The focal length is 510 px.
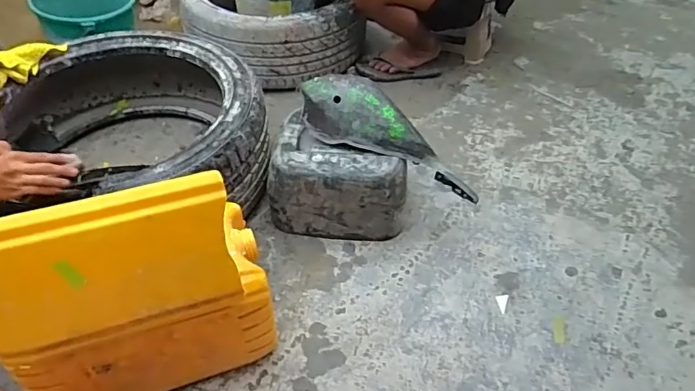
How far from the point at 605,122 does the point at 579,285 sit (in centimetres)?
66.6

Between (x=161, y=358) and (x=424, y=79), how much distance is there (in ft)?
4.044

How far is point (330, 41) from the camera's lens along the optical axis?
5.132 feet

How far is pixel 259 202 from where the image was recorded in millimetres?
1248

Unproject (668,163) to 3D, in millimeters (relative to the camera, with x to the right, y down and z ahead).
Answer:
(894, -89, 1415)

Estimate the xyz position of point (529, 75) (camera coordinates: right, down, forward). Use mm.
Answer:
(618, -407, 1725)

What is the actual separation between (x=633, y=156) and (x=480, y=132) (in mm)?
424

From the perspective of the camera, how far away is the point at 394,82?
1681mm

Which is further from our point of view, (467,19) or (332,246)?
(467,19)

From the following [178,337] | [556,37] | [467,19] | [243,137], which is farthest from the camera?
[556,37]

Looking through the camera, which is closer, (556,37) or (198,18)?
(198,18)

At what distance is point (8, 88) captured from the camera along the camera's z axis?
117.5 cm

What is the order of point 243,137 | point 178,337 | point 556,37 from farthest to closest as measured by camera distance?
point 556,37 → point 243,137 → point 178,337

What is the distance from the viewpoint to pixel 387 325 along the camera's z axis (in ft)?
3.409

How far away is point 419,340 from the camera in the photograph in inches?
40.03

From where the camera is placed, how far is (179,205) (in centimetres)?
69.6

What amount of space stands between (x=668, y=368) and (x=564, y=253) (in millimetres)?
301

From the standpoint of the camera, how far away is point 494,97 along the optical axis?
1629 mm

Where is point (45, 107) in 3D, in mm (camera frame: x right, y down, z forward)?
(-841, -245, 1413)

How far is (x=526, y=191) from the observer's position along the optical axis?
131.9 centimetres

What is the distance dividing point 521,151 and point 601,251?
36.6 cm

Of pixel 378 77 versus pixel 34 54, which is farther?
pixel 378 77

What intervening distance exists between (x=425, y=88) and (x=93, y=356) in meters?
1.250
